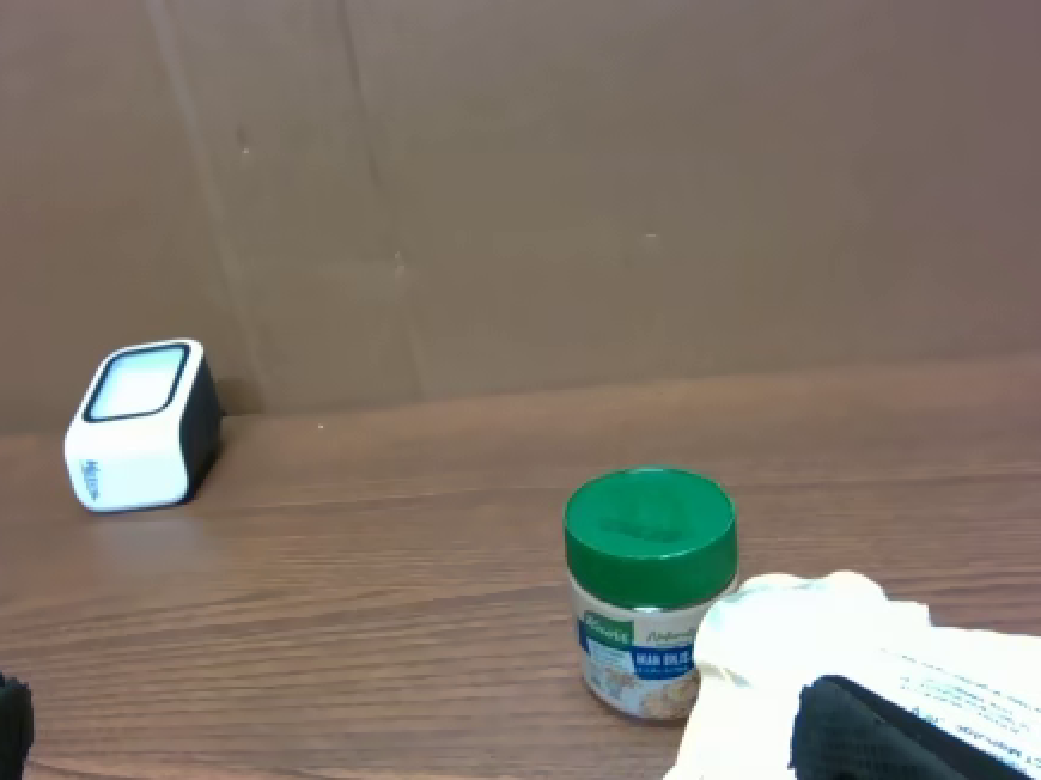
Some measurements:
the green lid at pixel 649,515 measured width: 62 mm
depth at the green lid at pixel 649,515: 303 mm
